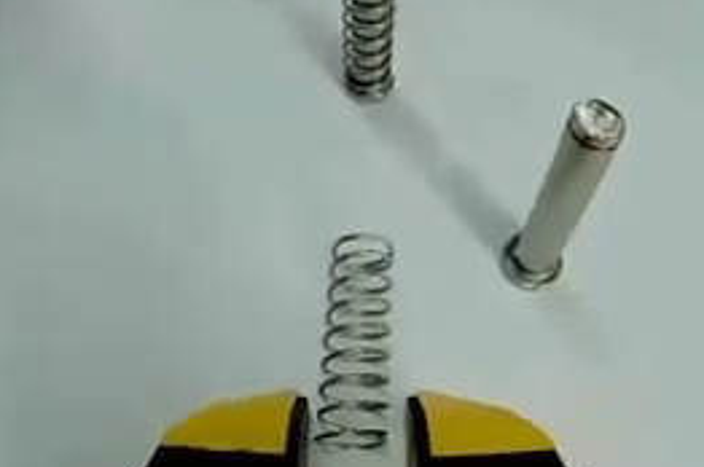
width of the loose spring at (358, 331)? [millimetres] about 16 millimetres
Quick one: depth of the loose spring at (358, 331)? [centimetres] about 13.6 centimetres
